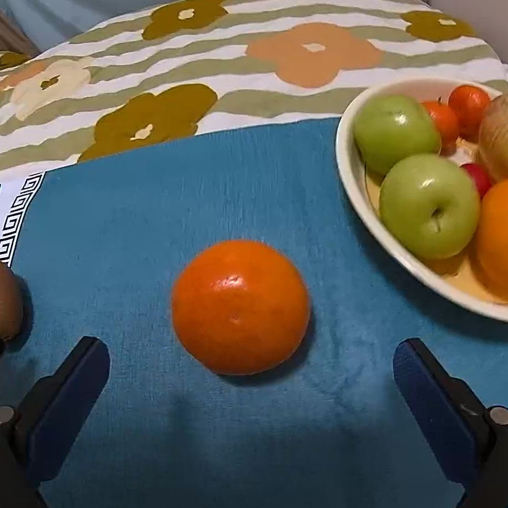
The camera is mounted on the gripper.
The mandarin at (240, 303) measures 2 in across.
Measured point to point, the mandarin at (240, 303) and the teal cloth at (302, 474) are 3 in apart.
